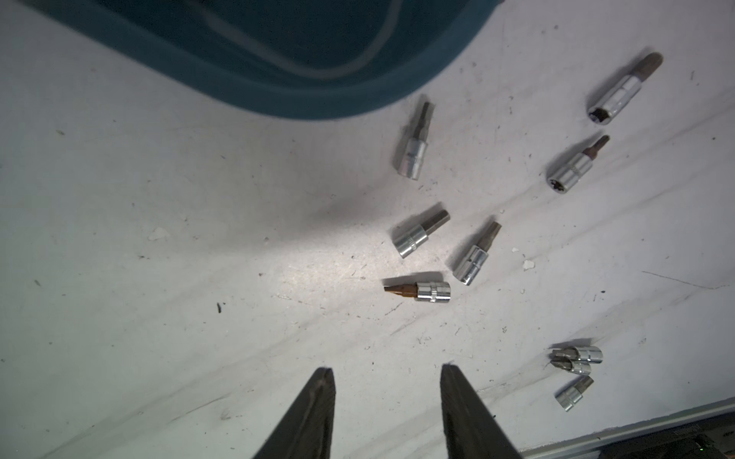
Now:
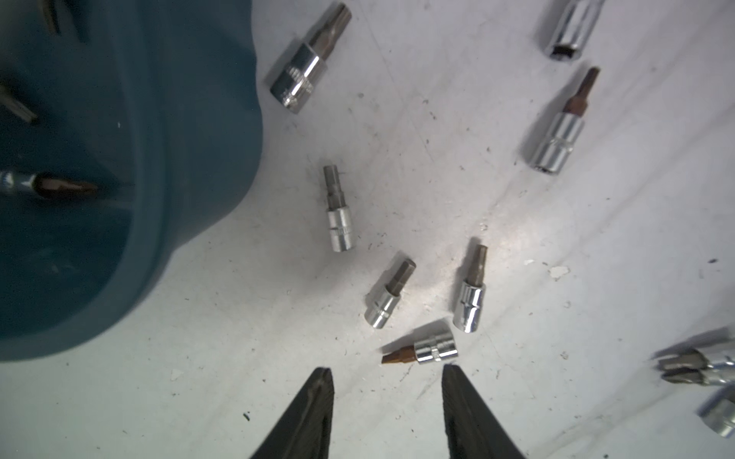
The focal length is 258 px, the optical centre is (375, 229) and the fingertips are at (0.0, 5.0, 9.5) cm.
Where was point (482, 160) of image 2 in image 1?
[523, 161]
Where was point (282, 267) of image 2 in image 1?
[340, 170]
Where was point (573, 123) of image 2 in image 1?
[587, 162]
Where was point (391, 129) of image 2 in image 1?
[481, 103]
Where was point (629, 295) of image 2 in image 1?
[556, 298]
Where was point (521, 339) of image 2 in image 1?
[484, 307]
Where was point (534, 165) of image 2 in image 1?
[554, 179]
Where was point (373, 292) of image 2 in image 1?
[404, 226]
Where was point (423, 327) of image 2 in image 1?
[424, 273]
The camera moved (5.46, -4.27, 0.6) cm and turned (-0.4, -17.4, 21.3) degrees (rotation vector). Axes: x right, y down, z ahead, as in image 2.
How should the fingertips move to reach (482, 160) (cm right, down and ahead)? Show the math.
Match in image 1: (523, 161)
Lens distortion: small
Corrected for the turn = (523, 161) rotated by (0.4, 17.4, -21.3) degrees = (603, 64)
Disparity in x = 603 - 482 = 121 px
Pixels from centre = 603 - 375 = 228 px
Depth = (focal length · move right - pixels from centre · move ahead) / disparity = (258 · 5.46 - 228 · 0.6) / 121 = (1408.68 - 136.8) / 121 = 1271.88 / 121 = 10.5 cm
Right of the camera ≈ 4.4 cm
Down from the camera ≈ -2.6 cm
Offset = (right, down, depth) - fingertips = (4.4, -2.6, 10.5) - (0.0, 5.0, 9.5) = (4.4, -7.6, 1.0) cm
Between the fingers? no
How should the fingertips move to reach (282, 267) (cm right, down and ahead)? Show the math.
Match in image 1: (340, 170)
Lens distortion: small
Corrected for the turn = (340, 170) rotated by (0.4, 17.4, -21.3) degrees = (398, 171)
Disparity in x = 398 - 282 = 116 px
Pixels from centre = 398 - 375 = 23 px
Depth = (focal length · move right - pixels from centre · move ahead) / disparity = (258 · 5.46 - 23 · 0.6) / 116 = (1408.68 - 13.8) / 116 = 1394.88 / 116 = 12.0 cm
Right of the camera = (x - centre x) · depth / focal length = (282 - 375) · 12.0 / 258 = -4.3 cm
Down from the camera = (y - centre y) · depth / focal length = (267 - 229) · 12.0 / 258 = 1.8 cm
Offset = (right, down, depth) - fingertips = (-4.3, 1.8, 12.0) - (0.0, 5.0, 9.5) = (-4.3, -3.2, 2.5) cm
Between the fingers? no
